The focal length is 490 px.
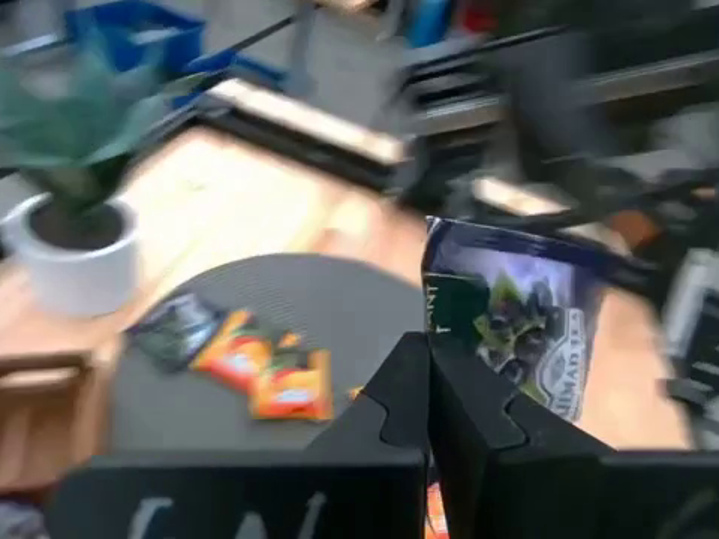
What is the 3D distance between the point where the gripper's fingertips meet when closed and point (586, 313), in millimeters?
50

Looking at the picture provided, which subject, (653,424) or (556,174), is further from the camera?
(653,424)

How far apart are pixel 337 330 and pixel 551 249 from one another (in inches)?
15.41

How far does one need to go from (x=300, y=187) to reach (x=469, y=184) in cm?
26.0

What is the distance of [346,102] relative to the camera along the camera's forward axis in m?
2.905

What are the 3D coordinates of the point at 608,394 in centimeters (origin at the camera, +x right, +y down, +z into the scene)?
(28.5, 14.3, 53.7)

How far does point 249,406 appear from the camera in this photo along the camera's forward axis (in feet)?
1.362

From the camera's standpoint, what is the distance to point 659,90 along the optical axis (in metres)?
0.171

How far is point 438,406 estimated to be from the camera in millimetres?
85

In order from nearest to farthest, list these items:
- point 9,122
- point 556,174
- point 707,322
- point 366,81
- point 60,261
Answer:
1. point 556,174
2. point 9,122
3. point 60,261
4. point 707,322
5. point 366,81

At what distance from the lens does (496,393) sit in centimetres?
7.3

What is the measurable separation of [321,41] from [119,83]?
11.696 ft

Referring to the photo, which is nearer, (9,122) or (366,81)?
(9,122)

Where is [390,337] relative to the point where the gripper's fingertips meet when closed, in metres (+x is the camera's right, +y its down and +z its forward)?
(0.018, 0.052, 0.405)

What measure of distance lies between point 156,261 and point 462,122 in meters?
0.407

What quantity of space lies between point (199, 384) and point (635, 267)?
0.647m

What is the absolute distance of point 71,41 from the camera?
2558 mm

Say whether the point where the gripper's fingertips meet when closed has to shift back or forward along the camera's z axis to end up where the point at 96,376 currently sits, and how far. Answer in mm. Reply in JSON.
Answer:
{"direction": "forward", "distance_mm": 239}

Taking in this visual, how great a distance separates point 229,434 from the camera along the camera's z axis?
1.290 feet

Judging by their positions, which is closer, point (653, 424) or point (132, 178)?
point (653, 424)

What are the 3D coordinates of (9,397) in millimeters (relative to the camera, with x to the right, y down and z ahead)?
(-241, 88, 342)

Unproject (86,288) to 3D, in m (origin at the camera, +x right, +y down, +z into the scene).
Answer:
(-0.229, 0.016, 0.417)

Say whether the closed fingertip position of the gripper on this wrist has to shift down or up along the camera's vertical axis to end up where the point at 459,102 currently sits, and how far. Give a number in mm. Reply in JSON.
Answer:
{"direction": "up", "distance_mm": 87}

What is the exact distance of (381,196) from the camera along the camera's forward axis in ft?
2.356

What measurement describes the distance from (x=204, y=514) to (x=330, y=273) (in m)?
0.529

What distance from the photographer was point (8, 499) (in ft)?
0.942

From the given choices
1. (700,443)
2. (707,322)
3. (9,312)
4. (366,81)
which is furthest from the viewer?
(366,81)
